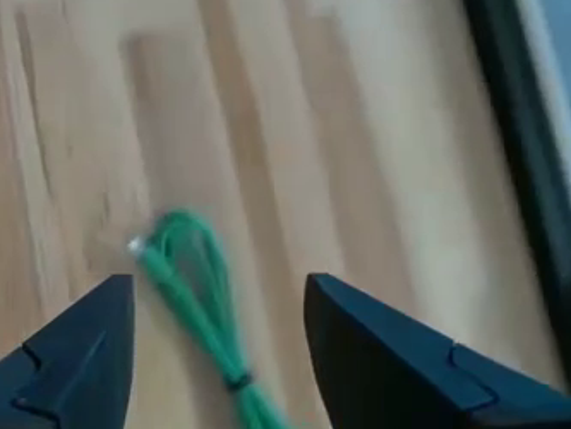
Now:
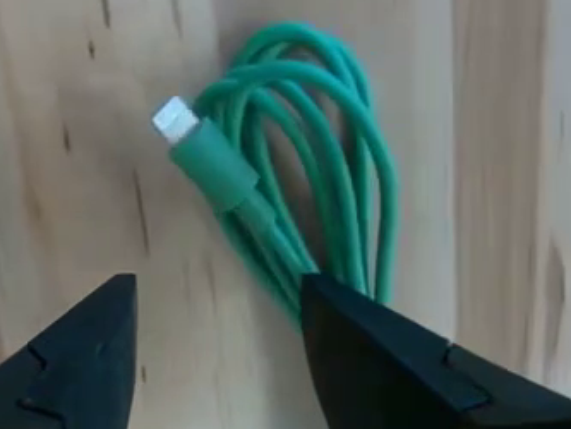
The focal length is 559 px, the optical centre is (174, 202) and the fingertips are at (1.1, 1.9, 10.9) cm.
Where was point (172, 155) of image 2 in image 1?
[139, 262]
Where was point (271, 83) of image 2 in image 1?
[176, 229]
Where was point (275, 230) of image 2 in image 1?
[186, 297]
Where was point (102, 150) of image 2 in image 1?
[105, 268]
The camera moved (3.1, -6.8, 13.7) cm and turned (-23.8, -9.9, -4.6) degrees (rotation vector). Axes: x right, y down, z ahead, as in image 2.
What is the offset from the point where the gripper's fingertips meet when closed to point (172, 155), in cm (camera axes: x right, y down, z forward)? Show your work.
Same point in image 1: (139, 262)
Lens distortion: small
Without the rotation = (139, 262) rotated by (23.8, 9.9, 4.6) degrees = (243, 24)
Parallax in y = 24 - 155 = -131 px
Pixels from centre = 24 - 202 = -178 px
Depth = (focal length × move down - pixels from centre × move ahead) / parallax = (559 × (-6.8) - (-178) × 13.7) / (-131) = (-3801.2 - (-2438.6)) / (-131) = -1362.6 / (-131) = 10.4 cm
Right of the camera = (x - centre x) × depth / focal length = (172 - 174) × 10.4 / 559 = 0.0 cm
Down from the camera = (y - centre y) × depth / focal length = (155 - 202) × 10.4 / 559 = -0.9 cm
From the fingertips = (right, down, depth) - fingertips = (0.0, -0.9, 10.4) - (1.1, 1.9, 10.9) = (-1.1, -2.8, -0.5) cm
Is that point where the fingertips would close? no
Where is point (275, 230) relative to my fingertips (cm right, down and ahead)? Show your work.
Same point in image 1: (186, 297)
Lens distortion: small
Without the rotation = (186, 297) rotated by (23.8, 9.9, 4.6) degrees = (288, 65)
Parallax in y = 65 - 230 = -165 px
Pixels from centre = 65 - 202 = -137 px
Depth = (focal length × move down - pixels from centre × move ahead) / parallax = (559 × (-6.8) - (-137) × 13.7) / (-165) = (-3801.2 - (-1876.9)) / (-165) = -1924.3 / (-165) = 11.7 cm
Right of the camera = (x - centre x) × depth / focal length = (275 - 174) × 11.7 / 559 = 2.1 cm
Down from the camera = (y - centre y) × depth / focal length = (230 - 202) × 11.7 / 559 = 0.6 cm
From the fingertips = (right, down, depth) - fingertips = (2.1, 0.6, 11.7) - (1.1, 1.9, 10.9) = (1.0, -1.3, 0.8) cm
Is that point where the fingertips would close? maybe
